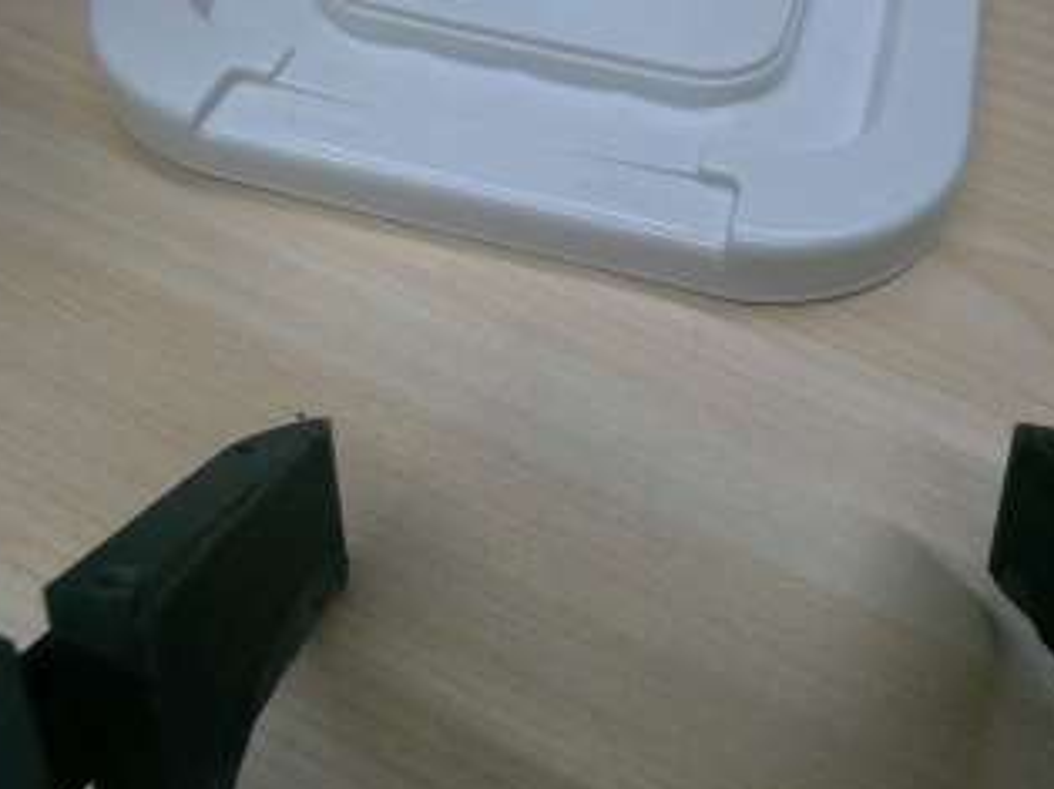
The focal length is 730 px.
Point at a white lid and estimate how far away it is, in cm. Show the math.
Location: (709, 146)
Opposite edges: (159, 149), (965, 149)
Size in the image = 965 − 159 = 806 px
True size ≈ 14.2 cm
Distance from the camera = focal length × true size ÷ size in the image = 730 × 14.2 ÷ 806 = 12.9 cm
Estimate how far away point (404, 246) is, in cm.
12.6
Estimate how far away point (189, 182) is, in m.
0.132
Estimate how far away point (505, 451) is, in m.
0.108
